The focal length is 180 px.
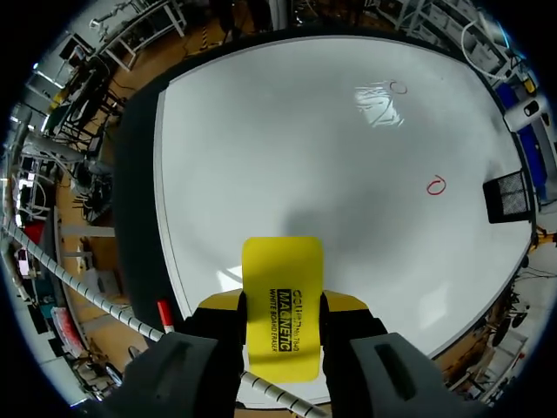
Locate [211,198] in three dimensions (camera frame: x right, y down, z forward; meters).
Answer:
(-0.082, -0.017, 0.198)

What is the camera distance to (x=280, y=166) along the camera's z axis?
194 mm

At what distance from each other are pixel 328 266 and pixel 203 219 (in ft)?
0.482

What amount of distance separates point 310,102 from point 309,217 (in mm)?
145

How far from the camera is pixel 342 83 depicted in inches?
7.86

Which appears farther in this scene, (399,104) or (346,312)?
(399,104)

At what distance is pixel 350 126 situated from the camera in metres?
0.192

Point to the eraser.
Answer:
[282, 283]

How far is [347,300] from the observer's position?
0.086 m

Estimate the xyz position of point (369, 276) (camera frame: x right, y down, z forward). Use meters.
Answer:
(0.093, 0.068, 0.174)

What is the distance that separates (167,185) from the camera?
0.206m

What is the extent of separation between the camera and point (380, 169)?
0.184 metres

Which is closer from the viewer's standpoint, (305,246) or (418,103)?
(305,246)

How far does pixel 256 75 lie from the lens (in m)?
0.213

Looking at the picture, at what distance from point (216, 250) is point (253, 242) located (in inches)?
4.29

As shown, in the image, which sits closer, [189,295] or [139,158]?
[189,295]

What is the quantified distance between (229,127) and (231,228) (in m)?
0.125

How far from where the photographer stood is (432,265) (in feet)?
0.545
